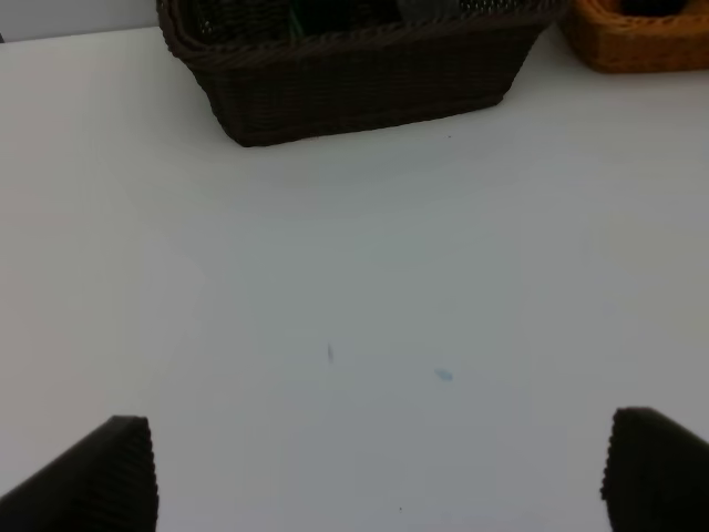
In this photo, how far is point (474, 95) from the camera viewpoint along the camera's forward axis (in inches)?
22.08

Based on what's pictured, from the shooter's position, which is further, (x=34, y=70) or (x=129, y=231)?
(x=34, y=70)

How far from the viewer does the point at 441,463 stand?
390 millimetres

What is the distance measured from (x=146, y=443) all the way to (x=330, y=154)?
1.477 feet

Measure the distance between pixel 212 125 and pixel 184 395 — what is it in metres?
0.245

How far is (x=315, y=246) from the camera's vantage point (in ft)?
1.592

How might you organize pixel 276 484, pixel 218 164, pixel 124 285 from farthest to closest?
pixel 218 164
pixel 124 285
pixel 276 484

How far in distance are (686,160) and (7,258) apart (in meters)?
0.525

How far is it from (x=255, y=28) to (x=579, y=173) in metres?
0.322

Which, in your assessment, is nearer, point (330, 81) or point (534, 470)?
point (534, 470)

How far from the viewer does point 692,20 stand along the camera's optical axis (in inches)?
22.18

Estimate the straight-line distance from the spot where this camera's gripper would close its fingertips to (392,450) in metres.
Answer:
0.280

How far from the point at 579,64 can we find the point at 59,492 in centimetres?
63.0

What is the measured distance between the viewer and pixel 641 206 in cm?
52.3

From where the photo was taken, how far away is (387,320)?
1.472 ft

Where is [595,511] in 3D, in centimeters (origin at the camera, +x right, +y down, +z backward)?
(4.0, 4.1, -11.6)

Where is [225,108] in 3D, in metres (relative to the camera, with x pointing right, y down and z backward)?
(-0.101, -0.121, -0.504)

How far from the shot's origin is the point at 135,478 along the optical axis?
0.339 ft

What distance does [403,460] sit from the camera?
390 millimetres

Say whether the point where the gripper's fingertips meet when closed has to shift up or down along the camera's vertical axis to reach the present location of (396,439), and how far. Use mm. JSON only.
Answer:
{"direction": "down", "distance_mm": 70}

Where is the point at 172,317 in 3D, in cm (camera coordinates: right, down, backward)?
(-12.4, 3.1, -44.4)

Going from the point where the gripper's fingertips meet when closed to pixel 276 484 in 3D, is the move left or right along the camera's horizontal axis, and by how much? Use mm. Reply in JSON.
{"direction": "left", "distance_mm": 51}

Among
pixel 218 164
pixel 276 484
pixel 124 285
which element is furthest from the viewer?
pixel 218 164

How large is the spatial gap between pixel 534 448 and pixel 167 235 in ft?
0.944

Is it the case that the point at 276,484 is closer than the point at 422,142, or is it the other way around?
the point at 276,484

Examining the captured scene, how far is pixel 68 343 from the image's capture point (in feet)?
1.405

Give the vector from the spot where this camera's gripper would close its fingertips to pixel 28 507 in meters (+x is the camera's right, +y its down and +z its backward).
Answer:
(-0.047, 0.001, 0.035)
